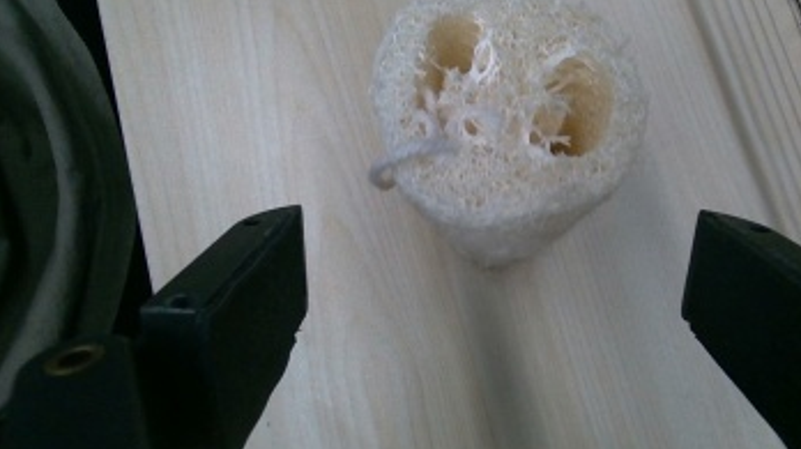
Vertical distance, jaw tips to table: 70 mm
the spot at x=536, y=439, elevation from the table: 0 mm
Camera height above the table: 182 mm
